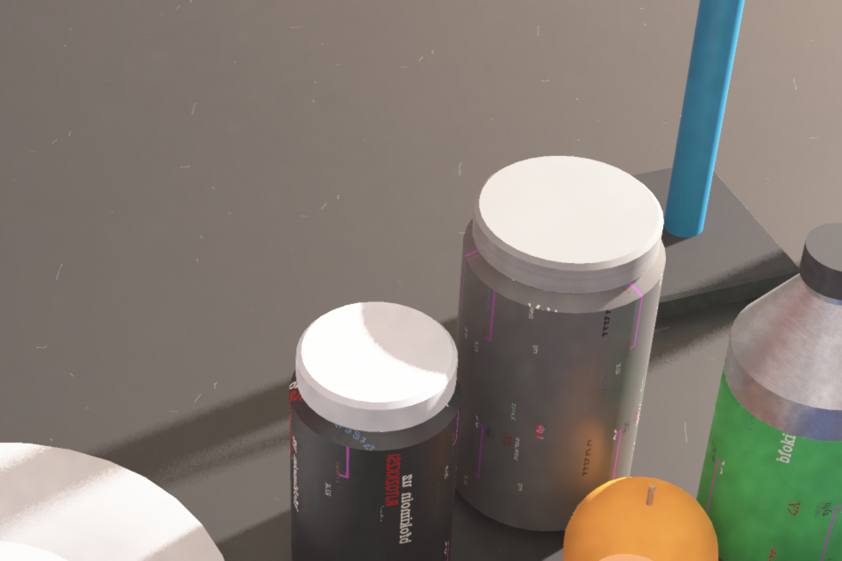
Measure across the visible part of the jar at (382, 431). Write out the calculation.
Physical size ≈ 6.4 cm
Opposite edges: (290, 431), (459, 431)
Size in the image = 459 - 290 = 169 px
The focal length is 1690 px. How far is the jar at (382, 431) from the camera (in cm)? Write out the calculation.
Distance from the camera = focal length · physical size / size in the image = 1690 · 6.4 / 169 = 64.0 cm
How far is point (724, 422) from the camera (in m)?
0.66
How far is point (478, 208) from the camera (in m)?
0.66
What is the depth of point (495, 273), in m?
0.65
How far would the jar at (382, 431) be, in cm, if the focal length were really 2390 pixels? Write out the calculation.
Distance from the camera = focal length · physical size / size in the image = 2390 · 6.4 / 169 = 90.5 cm
